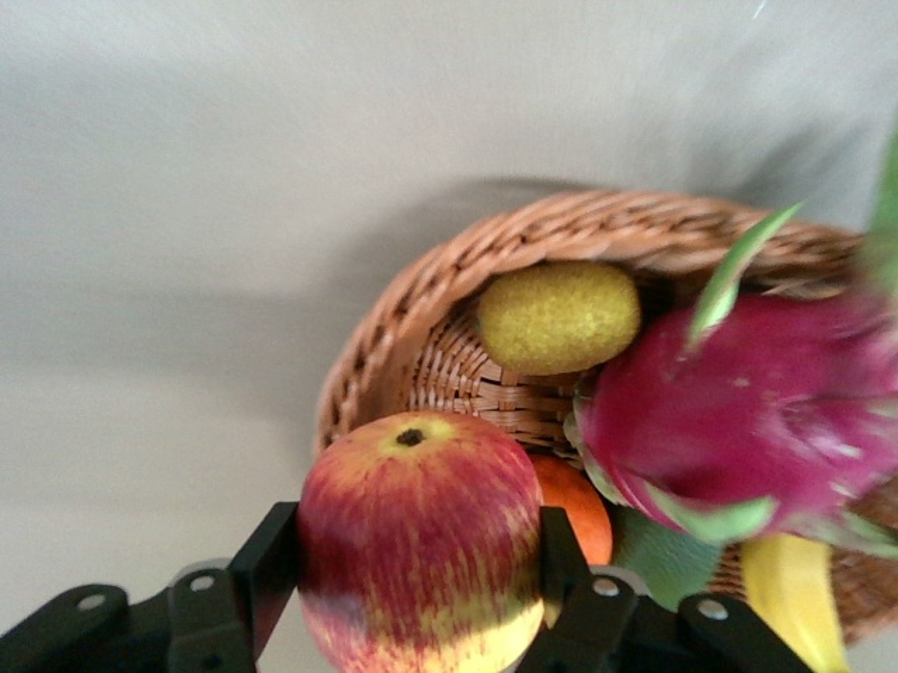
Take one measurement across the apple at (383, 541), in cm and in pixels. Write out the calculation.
Real size ≈ 5.9 cm
Opposite edges: (299, 543), (538, 540)
Size in pixels = √((538 - 299)² + (543 - 540)²) = 239 px
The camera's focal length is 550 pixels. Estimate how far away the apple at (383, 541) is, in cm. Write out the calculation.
Depth = focal length × real size / size in pixels = 550 × 5.9 / 239 = 13.6 cm
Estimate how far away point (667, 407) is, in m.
0.20
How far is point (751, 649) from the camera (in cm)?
9.2
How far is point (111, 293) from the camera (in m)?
0.27
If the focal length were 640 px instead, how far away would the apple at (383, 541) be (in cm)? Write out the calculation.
Depth = focal length × real size / size in pixels = 640 × 5.9 / 239 = 15.8 cm
